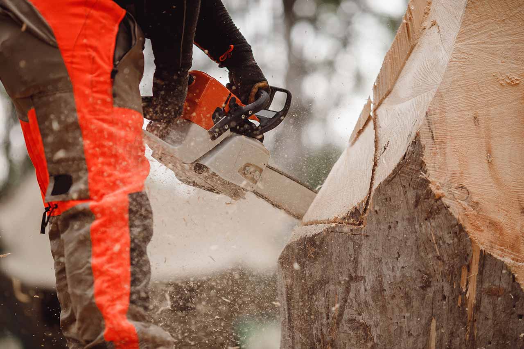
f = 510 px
[request] What's the minimum gripper opening that fits around the black glove near (x=247, y=82)? A rough figure will do.
[reply] approximately 0.1 meters
